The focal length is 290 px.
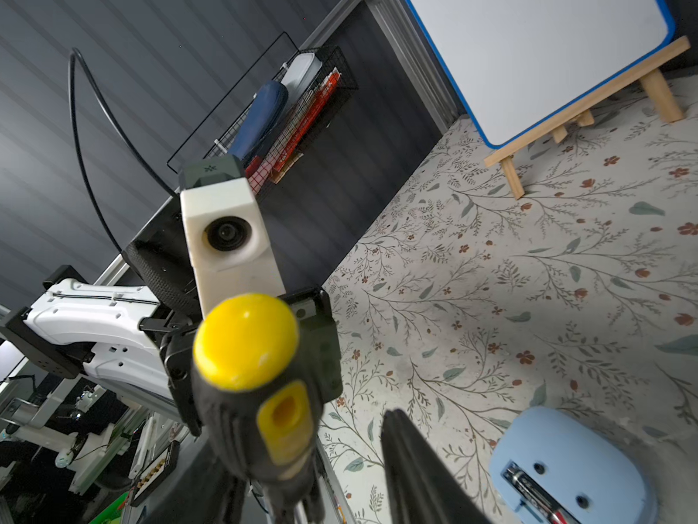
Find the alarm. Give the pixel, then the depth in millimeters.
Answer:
(569, 453), 262 millimeters

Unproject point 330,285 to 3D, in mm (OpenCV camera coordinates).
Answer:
(-51, 54, 736)

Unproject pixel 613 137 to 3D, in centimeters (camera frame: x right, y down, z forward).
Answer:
(38.5, -17.0, 47.2)

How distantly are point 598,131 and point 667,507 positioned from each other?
1.511 ft

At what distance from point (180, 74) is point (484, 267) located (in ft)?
2.177

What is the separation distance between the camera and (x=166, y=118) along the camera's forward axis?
1.861ft

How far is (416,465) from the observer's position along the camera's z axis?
7.1 centimetres

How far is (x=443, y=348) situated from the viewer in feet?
1.431

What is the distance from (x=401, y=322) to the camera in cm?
51.5

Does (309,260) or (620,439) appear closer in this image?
(620,439)

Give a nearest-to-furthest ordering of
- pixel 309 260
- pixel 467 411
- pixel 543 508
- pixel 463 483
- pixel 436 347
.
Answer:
1. pixel 543 508
2. pixel 463 483
3. pixel 467 411
4. pixel 436 347
5. pixel 309 260

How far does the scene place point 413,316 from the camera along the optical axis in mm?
505

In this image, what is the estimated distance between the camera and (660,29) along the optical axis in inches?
15.32

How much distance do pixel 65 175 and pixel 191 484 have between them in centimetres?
72.4

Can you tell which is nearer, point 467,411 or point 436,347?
point 467,411

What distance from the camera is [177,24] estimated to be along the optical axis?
0.536 m

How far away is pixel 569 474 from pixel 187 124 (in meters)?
0.749

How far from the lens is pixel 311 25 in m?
0.632
